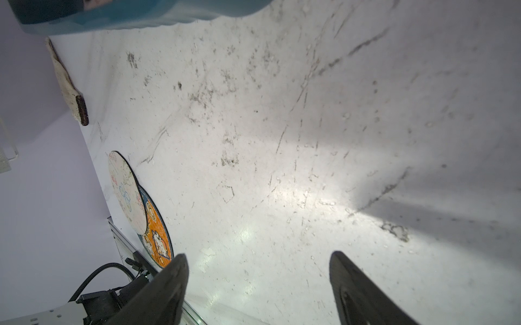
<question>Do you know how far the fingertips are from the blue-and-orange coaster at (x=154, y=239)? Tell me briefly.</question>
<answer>The separation between the fingertips and the blue-and-orange coaster at (x=154, y=239) measures 13.6 in.</answer>
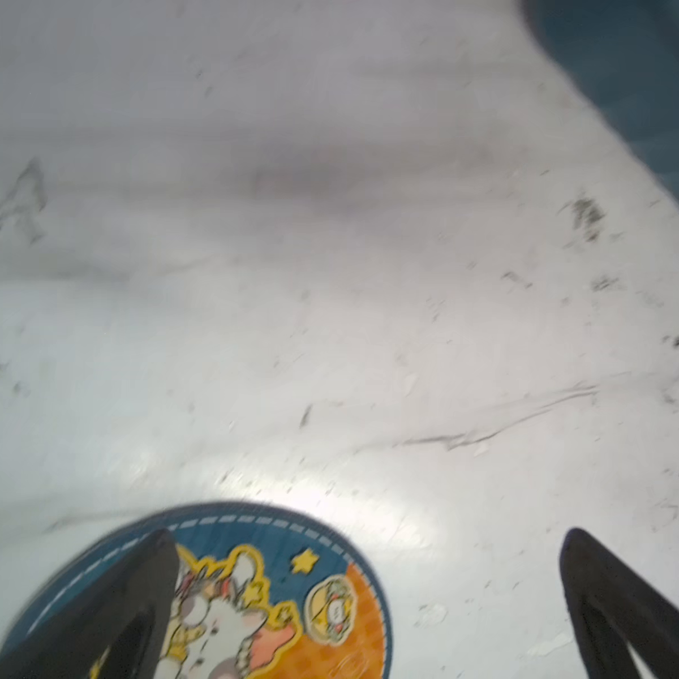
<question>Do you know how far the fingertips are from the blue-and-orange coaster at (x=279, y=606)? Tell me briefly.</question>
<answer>The separation between the fingertips and the blue-and-orange coaster at (x=279, y=606) measures 4.8 in.</answer>
